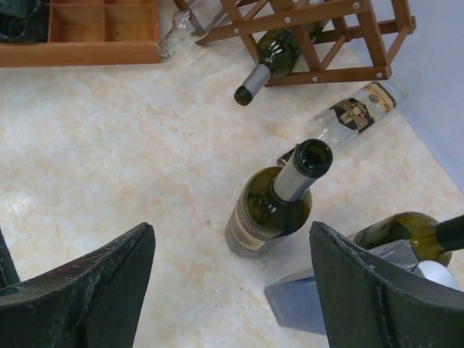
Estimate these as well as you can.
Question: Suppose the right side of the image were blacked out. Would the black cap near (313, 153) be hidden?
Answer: Yes

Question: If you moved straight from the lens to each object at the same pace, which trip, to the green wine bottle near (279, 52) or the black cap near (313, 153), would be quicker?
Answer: The black cap

